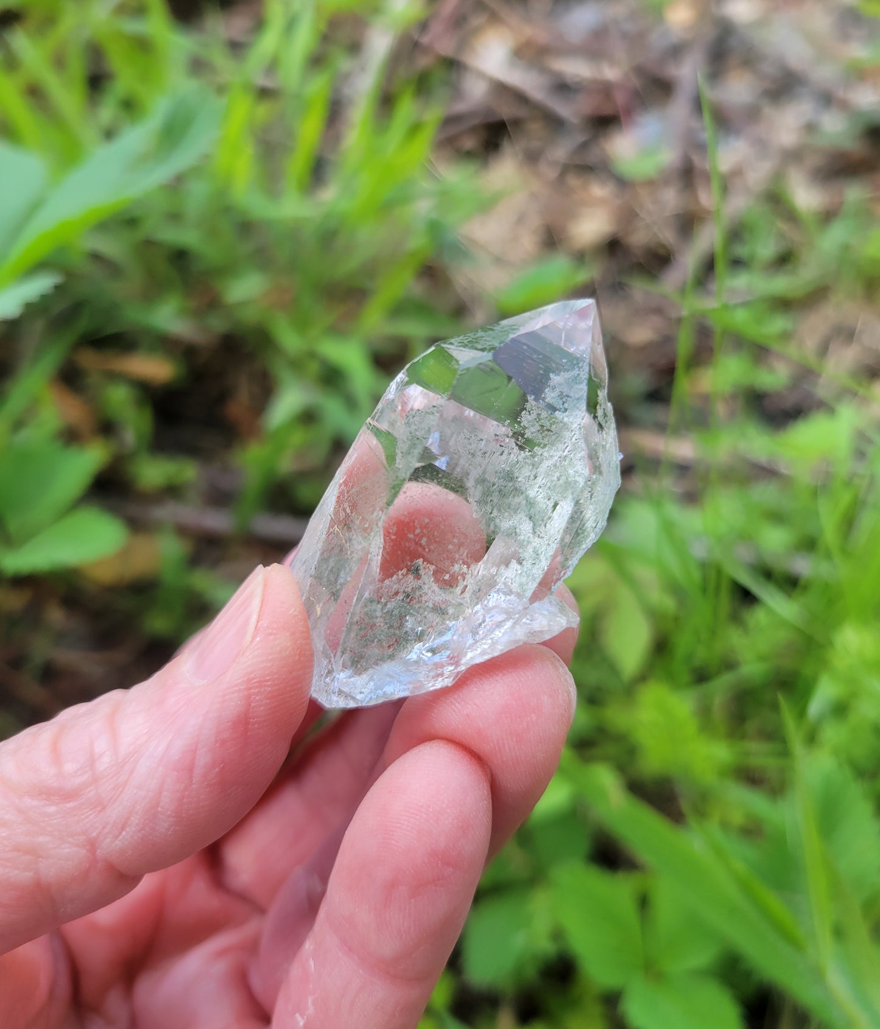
width of the quartz crystal @ 461,508: 32 millimeters
viewer distance to the quartz crystal @ 461,508: 128 millimeters
